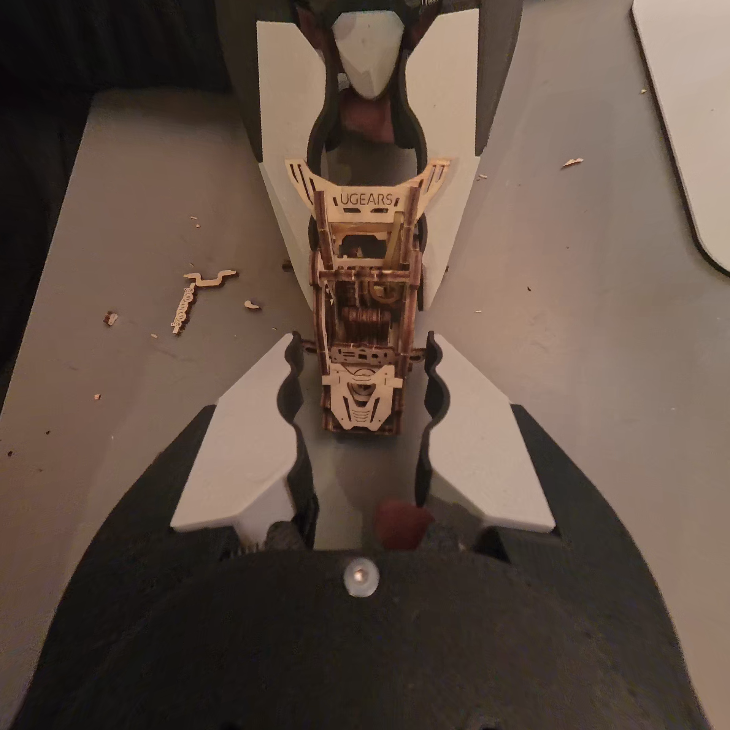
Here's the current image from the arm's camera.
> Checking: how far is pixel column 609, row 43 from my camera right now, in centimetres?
That's 20.0 centimetres.
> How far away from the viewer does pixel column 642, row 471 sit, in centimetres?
I'd say 13.9 centimetres.
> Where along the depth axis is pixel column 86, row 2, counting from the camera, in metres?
Pixel column 86, row 2 sits about 0.188 metres away.
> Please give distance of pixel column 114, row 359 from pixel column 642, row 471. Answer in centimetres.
They're about 28.1 centimetres apart.
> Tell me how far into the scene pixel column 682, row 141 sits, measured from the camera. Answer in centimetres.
The depth is 17.4 centimetres.
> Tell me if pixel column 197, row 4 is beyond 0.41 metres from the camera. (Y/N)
N.
